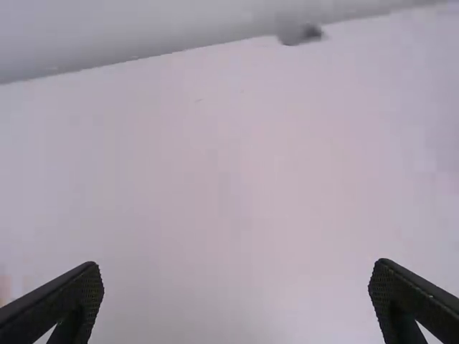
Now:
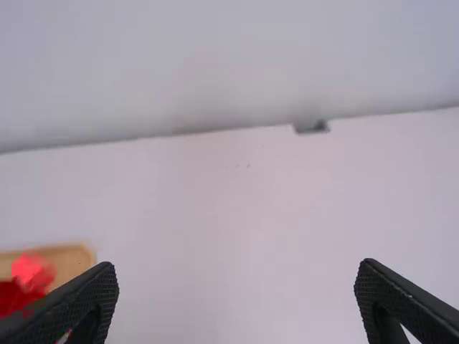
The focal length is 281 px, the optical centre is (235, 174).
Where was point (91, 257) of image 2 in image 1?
out of view
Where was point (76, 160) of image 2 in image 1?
out of view
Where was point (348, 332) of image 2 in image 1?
hidden
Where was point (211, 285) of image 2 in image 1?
[217, 292]
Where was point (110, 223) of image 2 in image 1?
[24, 216]
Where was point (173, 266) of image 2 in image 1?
[146, 270]
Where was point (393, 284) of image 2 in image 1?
on the gripper
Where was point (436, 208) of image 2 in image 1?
out of view
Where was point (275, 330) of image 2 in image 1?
out of view
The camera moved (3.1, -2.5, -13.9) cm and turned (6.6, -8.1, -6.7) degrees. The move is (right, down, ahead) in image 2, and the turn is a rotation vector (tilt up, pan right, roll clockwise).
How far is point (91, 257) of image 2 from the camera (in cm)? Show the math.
Same point in image 1: out of view, so can't triangulate
Depth ≈ 33.9 cm
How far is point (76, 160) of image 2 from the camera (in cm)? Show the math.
Same point in image 1: out of view, so can't triangulate
Depth ≈ 44.0 cm
